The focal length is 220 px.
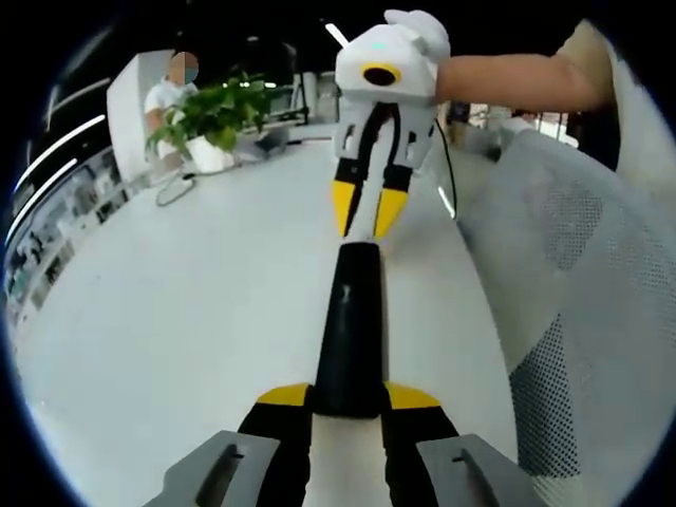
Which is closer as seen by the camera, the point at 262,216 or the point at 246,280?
the point at 246,280

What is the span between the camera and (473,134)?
7.731ft

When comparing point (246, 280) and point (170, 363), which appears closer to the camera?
point (170, 363)

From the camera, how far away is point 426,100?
0.131 meters

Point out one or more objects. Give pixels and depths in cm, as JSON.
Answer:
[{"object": "white counter", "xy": [181, 316], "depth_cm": 16.5}]

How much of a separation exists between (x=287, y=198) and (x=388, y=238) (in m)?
0.181

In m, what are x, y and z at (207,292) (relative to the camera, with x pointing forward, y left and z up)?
(0.187, 0.139, -0.019)

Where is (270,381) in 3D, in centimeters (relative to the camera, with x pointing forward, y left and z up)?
(12.8, 5.1, -7.2)

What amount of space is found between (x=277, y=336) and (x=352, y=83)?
0.682 feet

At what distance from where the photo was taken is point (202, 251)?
23.7 centimetres

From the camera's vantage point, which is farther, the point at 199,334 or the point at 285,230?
the point at 285,230

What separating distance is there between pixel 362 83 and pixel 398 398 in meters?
0.209

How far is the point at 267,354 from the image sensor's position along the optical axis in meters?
0.142

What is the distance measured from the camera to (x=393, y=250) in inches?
8.62

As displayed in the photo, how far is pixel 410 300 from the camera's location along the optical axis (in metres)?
0.173

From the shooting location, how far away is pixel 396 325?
0.156 m

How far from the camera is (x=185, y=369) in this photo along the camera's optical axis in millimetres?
128

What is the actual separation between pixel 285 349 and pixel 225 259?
139mm
